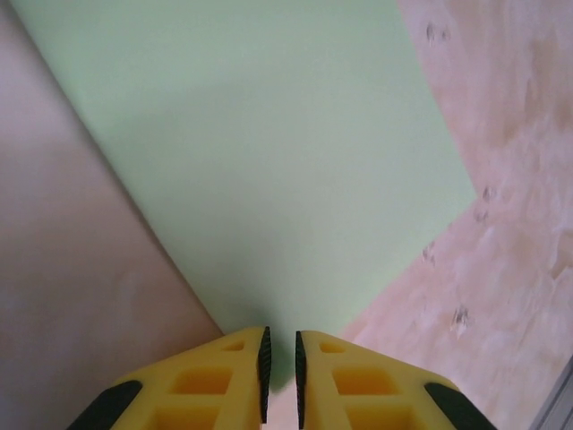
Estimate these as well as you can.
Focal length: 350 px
Input: Estimate, in the real 3D scene, the distance from the surface at (74, 308) to the surface at (321, 141). Roughly is fine. Spell it out.
Output: seventy-three millimetres
Input: How far away does the surface at (466, 235) sit from the point where this was shot? Roughly is fine. Spell it out.
Output: one hundred forty-five millimetres
Input: Report the point-to-point distance between the surface at (466, 235) and the surface at (277, 70). Roughly is fine. Spell it out.
Output: one hundred six millimetres
Input: Say the depth of the surface at (74, 308). Roughly is fine. Spell it out.
Output: seventy millimetres
Input: Let me know the depth of the surface at (71, 122). Roughly is fine. Spell it out.
Output: sixty-seven millimetres
Input: Please report the distance between the lens and the surface at (517, 196). Roughly is fine. Spell it out.
Output: one hundred sixty-seven millimetres
Input: Estimate the camera's range to the surface at (321, 141). Roughly is fine. Spell it out.
Output: one hundred millimetres
